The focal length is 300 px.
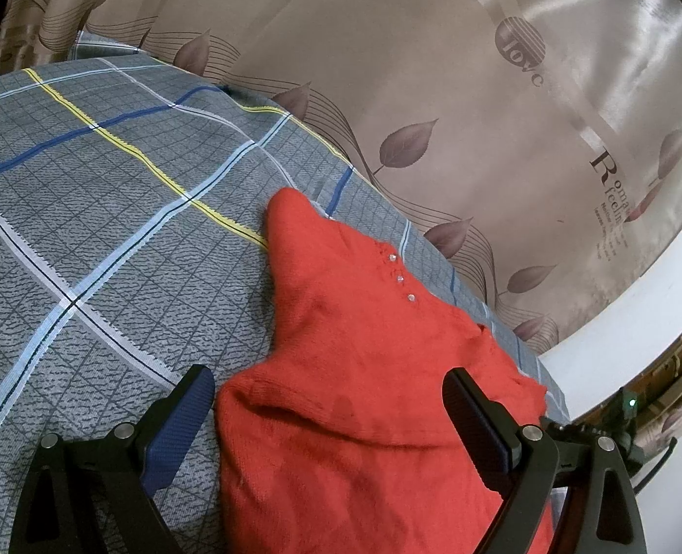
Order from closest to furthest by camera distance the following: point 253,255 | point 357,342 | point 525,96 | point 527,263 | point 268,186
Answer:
point 357,342 → point 253,255 → point 268,186 → point 525,96 → point 527,263

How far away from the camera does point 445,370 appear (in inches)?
7.99

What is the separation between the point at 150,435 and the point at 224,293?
0.090m

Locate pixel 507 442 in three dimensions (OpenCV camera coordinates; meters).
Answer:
(0.046, 0.044, 0.064)

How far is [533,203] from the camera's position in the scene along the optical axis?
35.6cm

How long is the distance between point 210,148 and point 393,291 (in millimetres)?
193

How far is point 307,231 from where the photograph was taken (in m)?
0.177

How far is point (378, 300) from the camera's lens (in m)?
0.197

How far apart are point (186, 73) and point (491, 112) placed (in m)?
0.391

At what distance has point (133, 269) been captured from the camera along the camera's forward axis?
11.5 cm

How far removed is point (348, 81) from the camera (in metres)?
0.311

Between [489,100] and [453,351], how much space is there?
305mm

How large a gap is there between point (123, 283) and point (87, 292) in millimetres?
18

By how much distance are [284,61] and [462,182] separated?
27.9 centimetres

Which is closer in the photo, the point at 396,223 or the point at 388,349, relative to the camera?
the point at 388,349

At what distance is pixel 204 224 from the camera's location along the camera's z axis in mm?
166

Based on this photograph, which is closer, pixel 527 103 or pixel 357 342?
pixel 357 342

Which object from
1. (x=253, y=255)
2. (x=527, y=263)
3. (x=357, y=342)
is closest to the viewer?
(x=357, y=342)

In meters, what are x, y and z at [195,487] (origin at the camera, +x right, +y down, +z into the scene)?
(-0.050, 0.074, 0.077)

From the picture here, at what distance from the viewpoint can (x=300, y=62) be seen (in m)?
0.298

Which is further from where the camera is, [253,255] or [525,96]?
[525,96]

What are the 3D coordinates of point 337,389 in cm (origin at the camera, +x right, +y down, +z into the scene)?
(-0.1, 5.0, 12.8)

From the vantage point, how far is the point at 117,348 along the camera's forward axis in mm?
90
